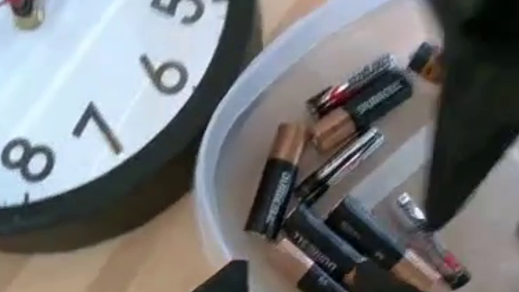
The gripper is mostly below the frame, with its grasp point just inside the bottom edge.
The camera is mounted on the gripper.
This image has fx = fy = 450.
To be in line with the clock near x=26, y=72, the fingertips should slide 11.3cm left.
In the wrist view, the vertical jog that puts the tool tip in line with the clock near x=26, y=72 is 4.3cm up.
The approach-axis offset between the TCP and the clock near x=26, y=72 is 10.7cm.
